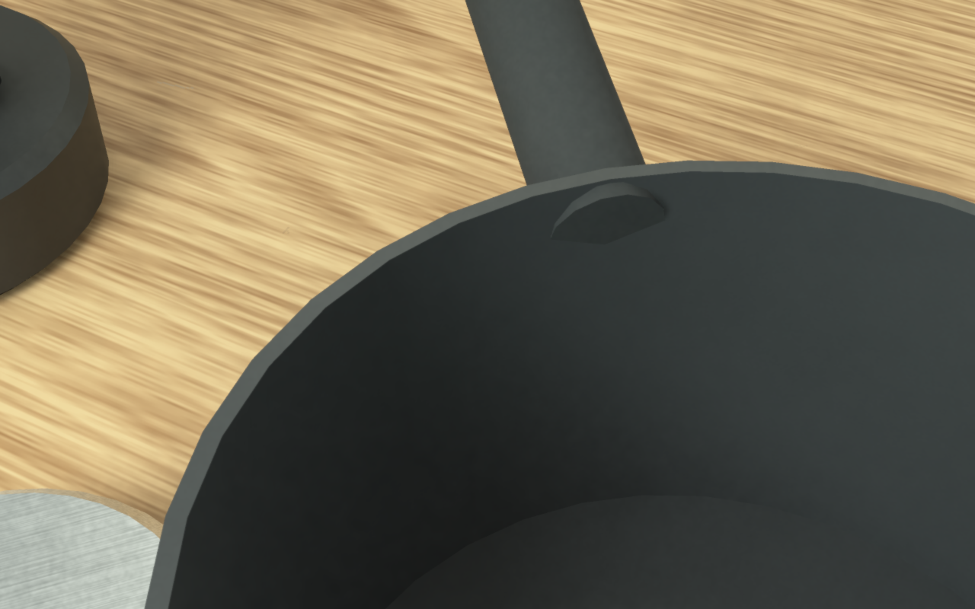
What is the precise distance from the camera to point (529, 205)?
0.732 ft

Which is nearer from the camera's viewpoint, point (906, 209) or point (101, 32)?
point (906, 209)

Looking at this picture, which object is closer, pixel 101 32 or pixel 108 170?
pixel 108 170

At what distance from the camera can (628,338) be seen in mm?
254

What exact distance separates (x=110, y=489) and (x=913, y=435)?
0.17 metres

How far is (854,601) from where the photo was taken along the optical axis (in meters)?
0.27

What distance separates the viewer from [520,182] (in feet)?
1.22

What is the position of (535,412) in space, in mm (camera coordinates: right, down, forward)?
(10, 22, 262)

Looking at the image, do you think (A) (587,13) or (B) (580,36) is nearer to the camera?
(B) (580,36)

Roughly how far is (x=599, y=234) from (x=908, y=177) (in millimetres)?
175

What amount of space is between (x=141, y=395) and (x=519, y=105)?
0.13 metres

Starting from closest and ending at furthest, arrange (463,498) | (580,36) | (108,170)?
(580,36), (463,498), (108,170)

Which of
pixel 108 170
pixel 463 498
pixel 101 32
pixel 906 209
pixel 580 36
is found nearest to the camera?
pixel 906 209

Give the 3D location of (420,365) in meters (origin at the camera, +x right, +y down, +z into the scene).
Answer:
(-0.012, 0.011, 0.233)

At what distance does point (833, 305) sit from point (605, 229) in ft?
0.16

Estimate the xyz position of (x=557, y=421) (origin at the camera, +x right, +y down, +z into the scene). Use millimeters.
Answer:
(14, 24, 266)

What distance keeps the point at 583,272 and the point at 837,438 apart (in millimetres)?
69

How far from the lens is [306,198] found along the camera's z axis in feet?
1.20

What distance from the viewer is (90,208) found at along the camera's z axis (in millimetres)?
351

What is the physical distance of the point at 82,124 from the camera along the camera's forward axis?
0.34 m

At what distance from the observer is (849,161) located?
0.38 m

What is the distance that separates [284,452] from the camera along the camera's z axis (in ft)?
0.68

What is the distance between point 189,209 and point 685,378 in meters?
0.16
